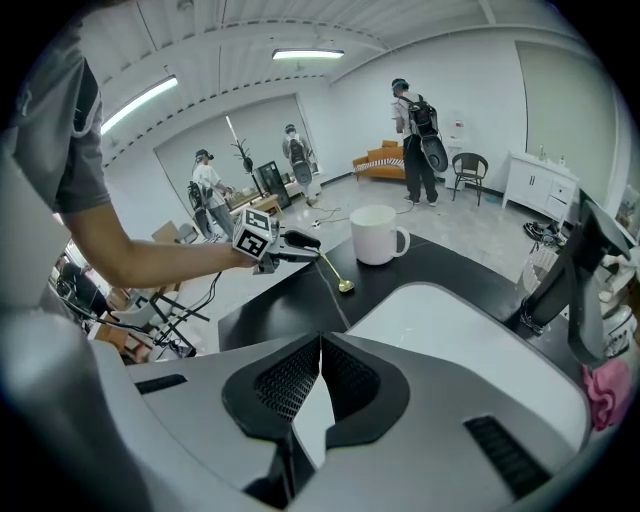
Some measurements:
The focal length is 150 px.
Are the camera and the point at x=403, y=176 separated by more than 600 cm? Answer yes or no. no
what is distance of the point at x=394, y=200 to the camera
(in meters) approx. 2.151 m
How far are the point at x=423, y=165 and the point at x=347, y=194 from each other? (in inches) approx. 59.2 in
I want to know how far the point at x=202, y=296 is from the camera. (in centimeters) approx. 161.8 cm
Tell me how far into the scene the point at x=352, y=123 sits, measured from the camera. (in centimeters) approx. 307.9 cm
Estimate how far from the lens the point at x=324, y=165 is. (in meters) approx. 3.638 m
